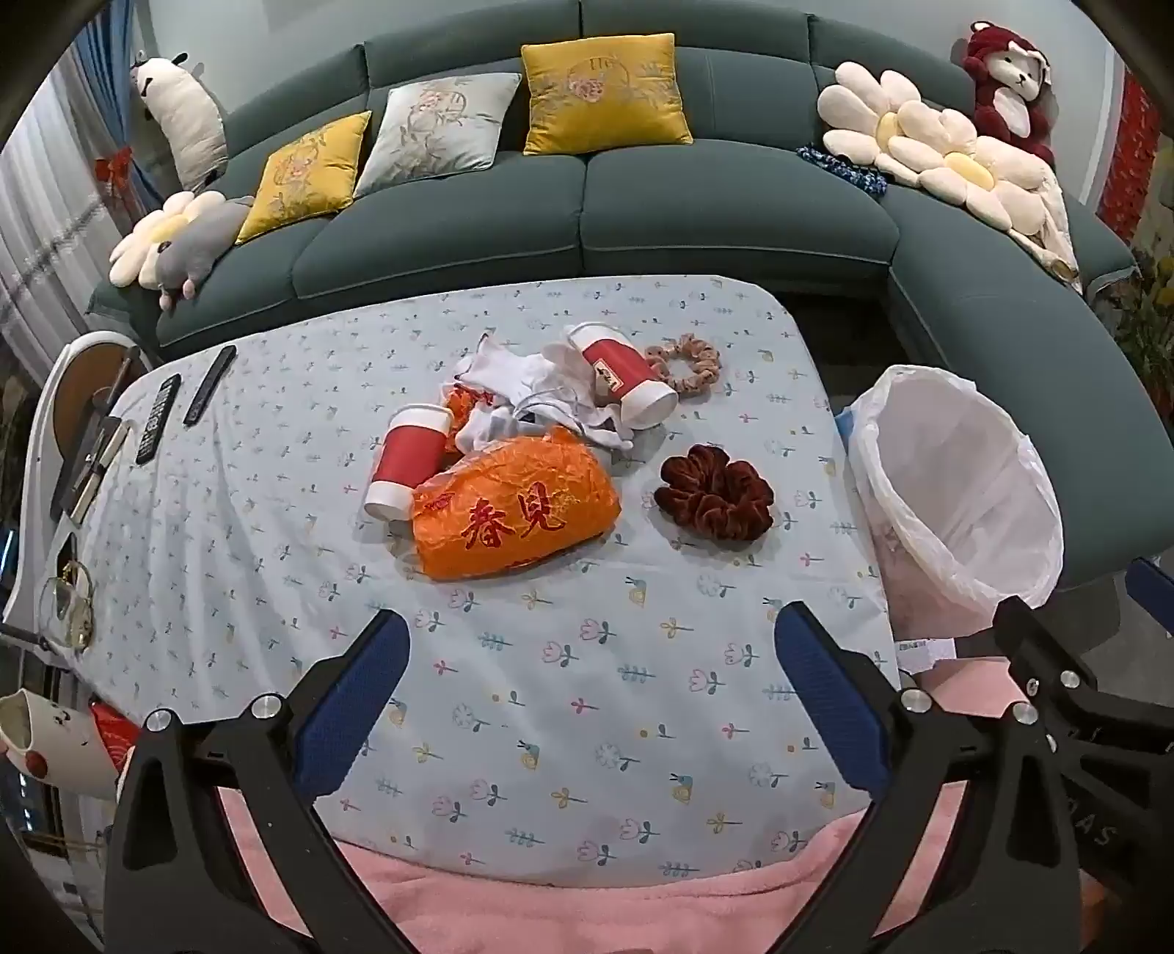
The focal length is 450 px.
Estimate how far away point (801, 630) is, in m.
0.097
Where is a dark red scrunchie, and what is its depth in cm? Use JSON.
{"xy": [716, 496], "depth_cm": 30.7}
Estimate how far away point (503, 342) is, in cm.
46.0
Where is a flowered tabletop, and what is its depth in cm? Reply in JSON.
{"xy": [588, 771], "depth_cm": 23.6}
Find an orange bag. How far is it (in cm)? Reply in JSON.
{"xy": [514, 507], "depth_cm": 29.5}
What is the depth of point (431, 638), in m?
0.292
